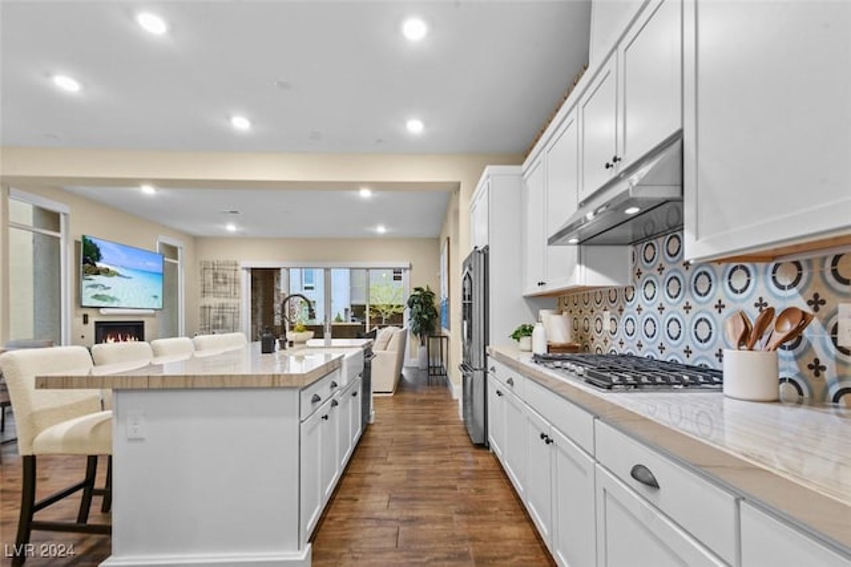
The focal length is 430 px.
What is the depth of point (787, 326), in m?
1.20
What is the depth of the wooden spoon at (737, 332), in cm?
130.1
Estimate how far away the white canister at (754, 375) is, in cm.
118.8
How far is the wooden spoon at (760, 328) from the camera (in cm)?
123.2
